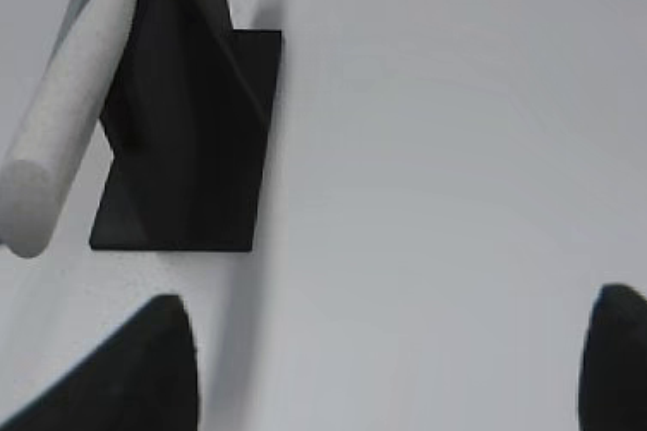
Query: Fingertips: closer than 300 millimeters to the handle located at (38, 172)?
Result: yes
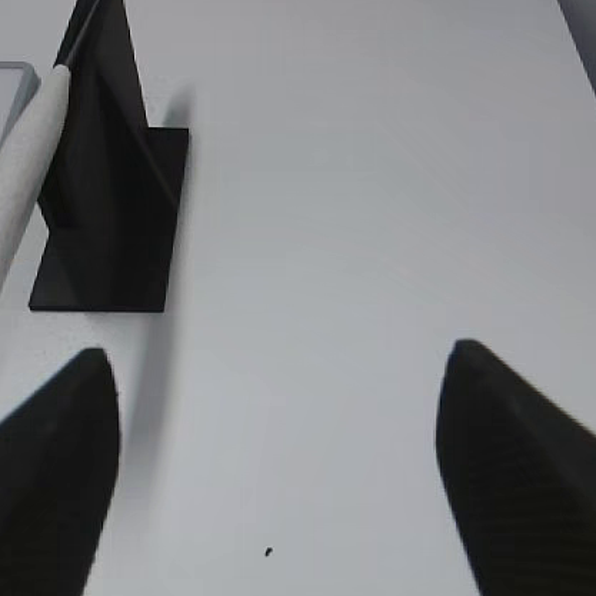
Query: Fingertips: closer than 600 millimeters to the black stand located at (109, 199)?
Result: yes
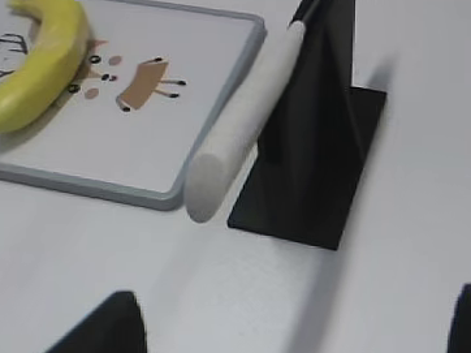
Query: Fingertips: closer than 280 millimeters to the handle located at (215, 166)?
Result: yes
